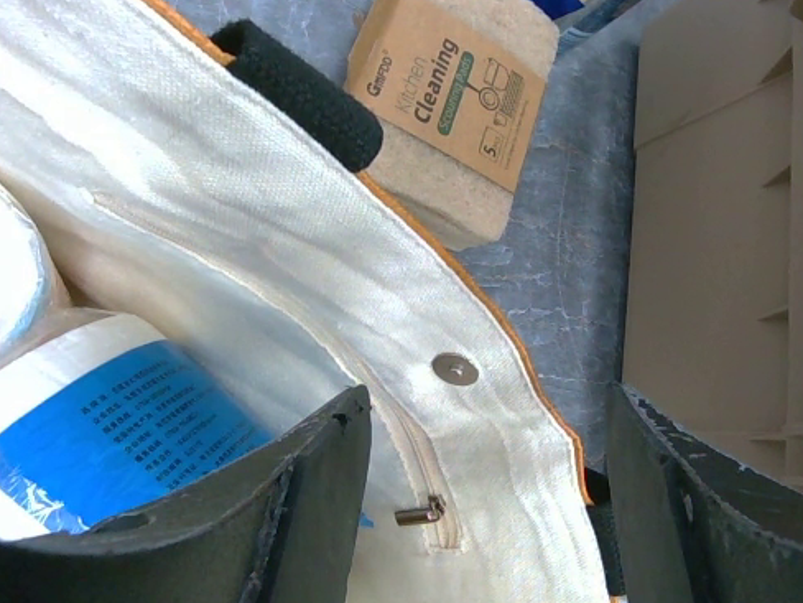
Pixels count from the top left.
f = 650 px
1. Estimate how far from the lens the cream cloth bag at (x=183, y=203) is.
A: 5.5 inches
B: 16.0 inches
C: 9.4 inches
D: 3.2 inches
A
2. In a straight line, how far is the blue label at (x=143, y=425) from the fingertips?
A: 4.0 inches
B: 2.2 inches
A
3. what's the forward distance to the small cardboard box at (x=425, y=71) from the fingertips along the tool axis
A: 4.5 inches
B: 9.0 inches
B
4. Which side of the fingers is the small cardboard box on, and how far over?
A: 1.3 inches right
B: 1.3 inches left
B
